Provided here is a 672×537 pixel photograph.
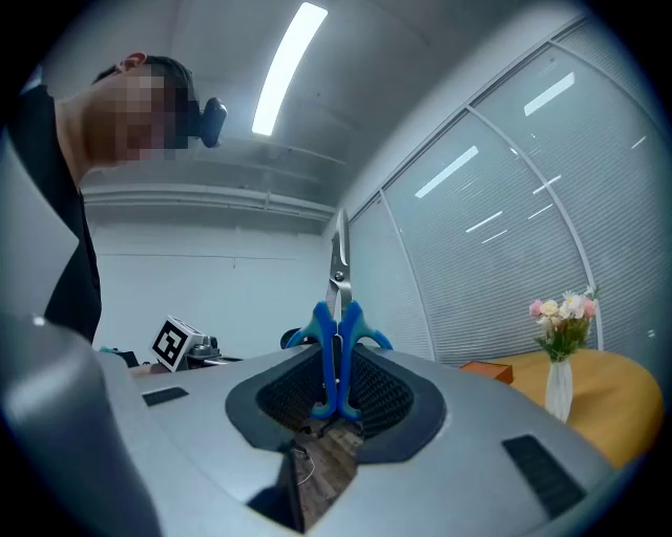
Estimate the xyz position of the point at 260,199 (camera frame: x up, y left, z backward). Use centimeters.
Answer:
(82.6, 93.5, -176.1)

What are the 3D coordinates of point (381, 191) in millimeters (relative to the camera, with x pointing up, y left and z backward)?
(766, -453, -1492)

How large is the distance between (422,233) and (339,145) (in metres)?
1.893

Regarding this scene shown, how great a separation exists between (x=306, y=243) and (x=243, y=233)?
92.0cm

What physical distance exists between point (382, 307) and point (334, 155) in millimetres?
2285

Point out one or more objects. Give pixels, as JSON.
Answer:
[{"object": "scissors", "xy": [338, 341]}, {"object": "box", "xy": [486, 370]}]

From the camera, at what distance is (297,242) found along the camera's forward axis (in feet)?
7.612

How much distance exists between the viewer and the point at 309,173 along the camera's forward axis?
2.275 metres

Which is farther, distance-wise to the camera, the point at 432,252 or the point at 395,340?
the point at 395,340

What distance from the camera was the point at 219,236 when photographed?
182.1 cm

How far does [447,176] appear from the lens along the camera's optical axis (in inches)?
36.87

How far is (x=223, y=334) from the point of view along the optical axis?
4.834ft

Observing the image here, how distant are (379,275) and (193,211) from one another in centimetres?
261.7

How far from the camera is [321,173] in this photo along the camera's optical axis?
240.1cm

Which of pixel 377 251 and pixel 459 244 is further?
pixel 377 251

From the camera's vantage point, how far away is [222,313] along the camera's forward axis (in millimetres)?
1545

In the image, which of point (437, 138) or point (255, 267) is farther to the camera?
point (255, 267)

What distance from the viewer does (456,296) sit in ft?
3.017
